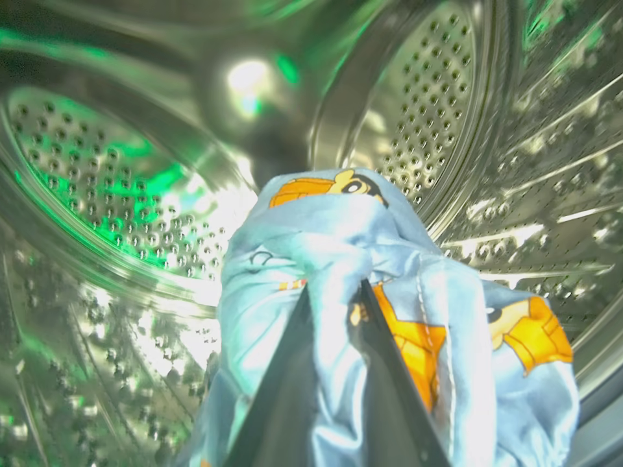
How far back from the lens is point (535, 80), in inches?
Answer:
10.4 in.
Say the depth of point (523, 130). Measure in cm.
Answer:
It's 28.1 cm away.
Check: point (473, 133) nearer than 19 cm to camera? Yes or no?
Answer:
No.
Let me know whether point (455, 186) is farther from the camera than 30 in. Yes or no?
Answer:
No.
